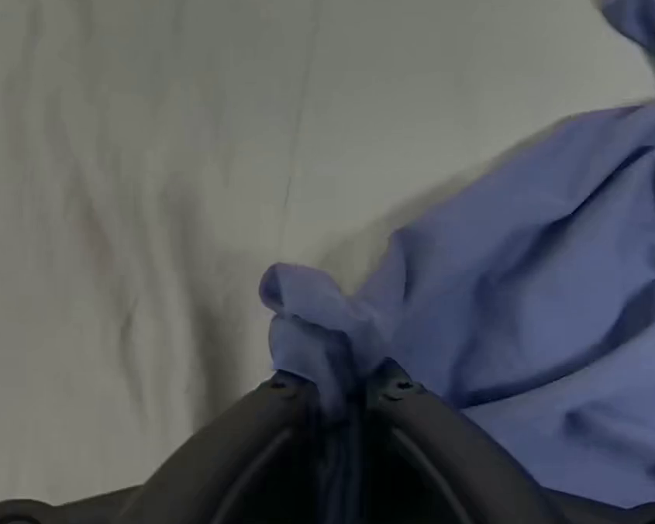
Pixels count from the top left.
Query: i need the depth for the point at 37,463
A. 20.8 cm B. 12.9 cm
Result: B.
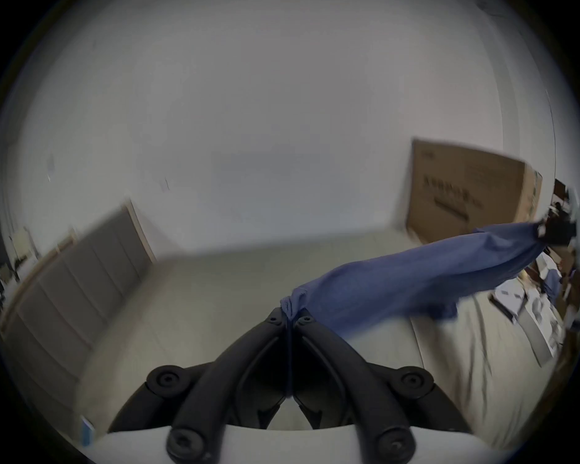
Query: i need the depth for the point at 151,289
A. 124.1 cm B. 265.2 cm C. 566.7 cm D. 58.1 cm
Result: D.
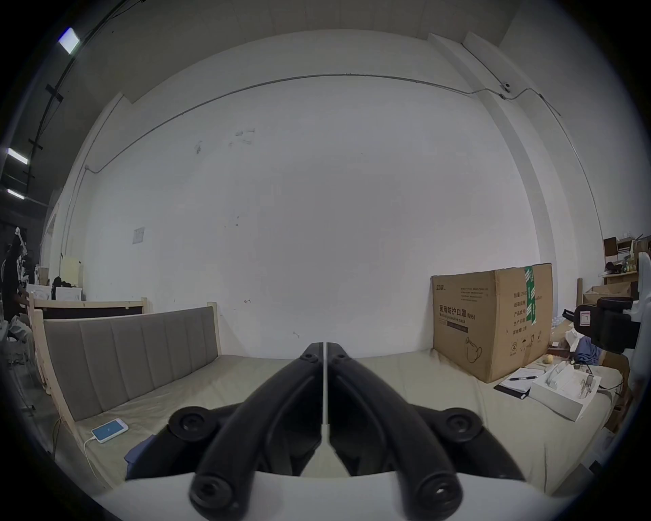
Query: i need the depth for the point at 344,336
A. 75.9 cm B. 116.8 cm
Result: B.
